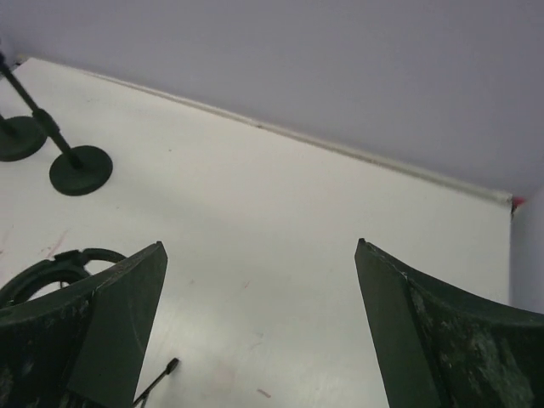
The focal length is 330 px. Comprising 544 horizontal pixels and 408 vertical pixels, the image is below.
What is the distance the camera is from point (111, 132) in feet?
2.228

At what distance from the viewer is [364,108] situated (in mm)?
597

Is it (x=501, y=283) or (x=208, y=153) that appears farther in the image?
(x=208, y=153)

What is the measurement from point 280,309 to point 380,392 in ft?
0.575

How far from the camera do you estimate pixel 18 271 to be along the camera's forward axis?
0.522m

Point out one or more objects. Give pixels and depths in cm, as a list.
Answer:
- shock mount (42, 272): 21.2 cm

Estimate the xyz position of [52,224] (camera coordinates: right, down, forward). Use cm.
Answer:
(-38.1, 3.2, 56.7)

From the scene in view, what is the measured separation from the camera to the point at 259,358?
0.471 m

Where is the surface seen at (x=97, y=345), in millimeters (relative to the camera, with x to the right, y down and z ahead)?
(-48, 38, 90)

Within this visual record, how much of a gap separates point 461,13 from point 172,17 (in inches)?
17.90

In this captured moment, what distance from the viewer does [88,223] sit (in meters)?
0.571

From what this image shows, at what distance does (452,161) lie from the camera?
0.622 metres

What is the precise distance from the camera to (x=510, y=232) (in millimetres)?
594

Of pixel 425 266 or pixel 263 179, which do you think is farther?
pixel 263 179

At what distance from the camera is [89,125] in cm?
68.7

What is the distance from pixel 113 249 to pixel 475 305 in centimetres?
56.7

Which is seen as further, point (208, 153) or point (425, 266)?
point (208, 153)

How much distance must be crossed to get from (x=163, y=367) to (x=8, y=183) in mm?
453
